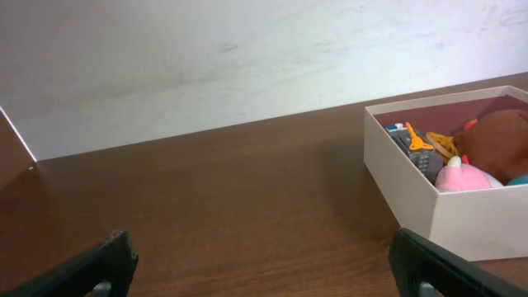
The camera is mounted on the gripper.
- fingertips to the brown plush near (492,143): 33.1 cm.
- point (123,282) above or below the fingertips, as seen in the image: Below.
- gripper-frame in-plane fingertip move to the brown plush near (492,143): Right: 25.7 cm, down: 5.4 cm.
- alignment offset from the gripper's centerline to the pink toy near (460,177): Right: 20.7 cm, down: 7.8 cm.
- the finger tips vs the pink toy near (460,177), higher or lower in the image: Lower.
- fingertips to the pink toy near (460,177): 27.8 cm.
